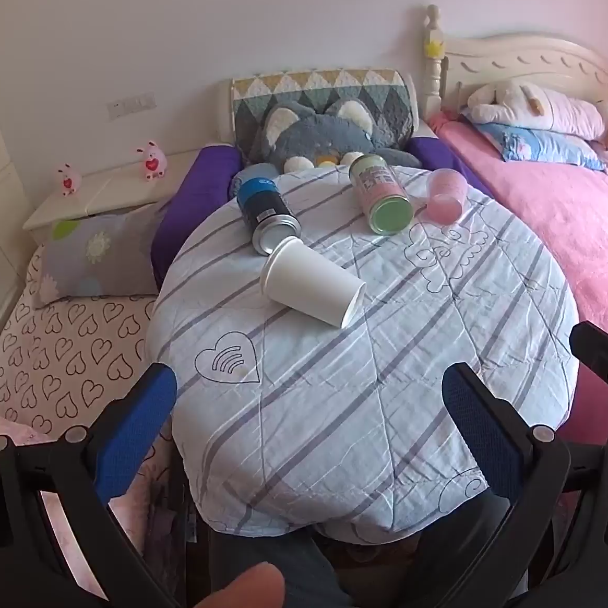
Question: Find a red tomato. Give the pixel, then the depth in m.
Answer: I don't see a red tomato.

Question: How wide does the green-ended can measure? In m, please. Reply in plain English.
Answer: Side to side, the width of the green-ended can is about 0.062 meters.

Question: At which pixel can you see a pink cup, and how far away, in m?
Answer: (445, 196), 0.414 meters

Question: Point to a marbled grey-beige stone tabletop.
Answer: I can't see the marbled grey-beige stone tabletop here.

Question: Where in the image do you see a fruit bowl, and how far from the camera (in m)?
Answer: No fruit bowl in view, so I can't say.

Question: What's the z-distance of the blue can from the camera? In m, please. Reply in plain English.
Answer: From the viewpoint of this photo, the blue can is 0.388 meters away.

